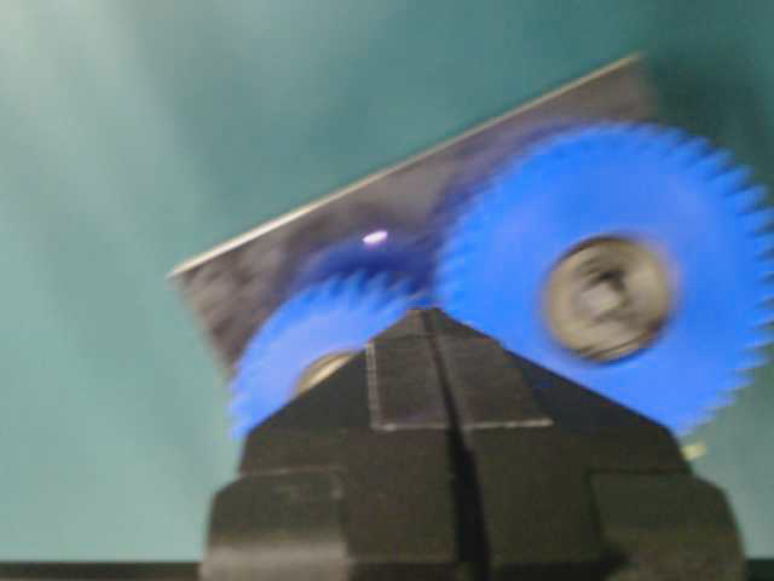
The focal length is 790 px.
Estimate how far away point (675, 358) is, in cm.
19.5
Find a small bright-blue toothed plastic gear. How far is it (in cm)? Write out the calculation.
Pixel: (334, 315)
Opposite edges: (232, 392), (387, 277)
Span in the image = √((387 - 232)² + (392 - 277)²) = 193 px
Physical span ≈ 5.1 cm
Distance from the camera = focal length · physical span / span in the image = 790 · 5.1 / 193 = 20.9 cm
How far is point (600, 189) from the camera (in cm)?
18.7
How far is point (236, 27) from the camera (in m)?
0.230
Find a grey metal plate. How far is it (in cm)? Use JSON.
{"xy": [237, 281], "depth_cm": 23.8}
